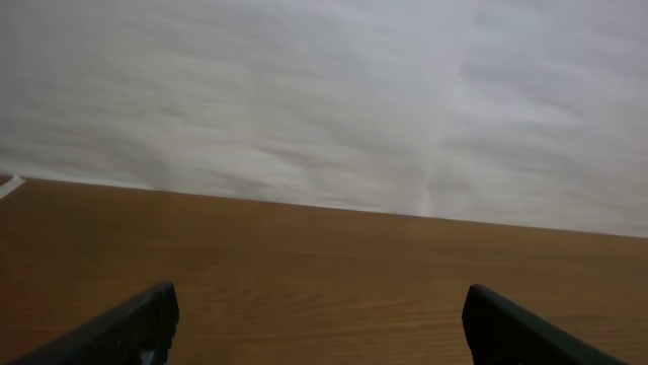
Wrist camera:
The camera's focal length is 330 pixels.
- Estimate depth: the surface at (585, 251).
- 0.643 meters
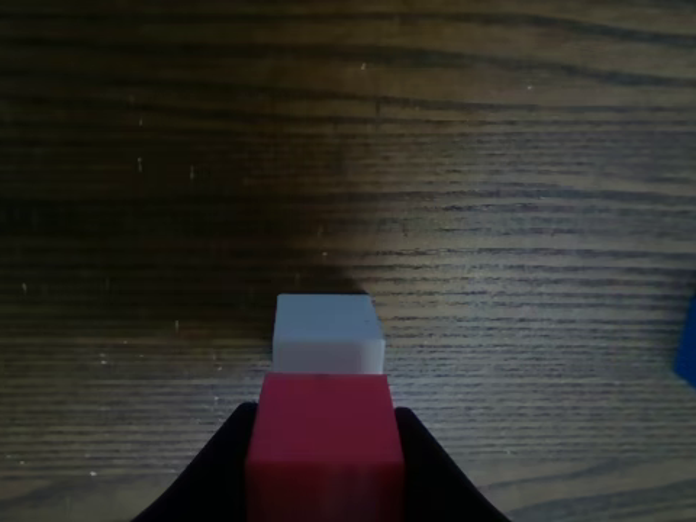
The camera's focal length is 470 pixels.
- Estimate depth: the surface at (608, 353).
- 0.147 meters
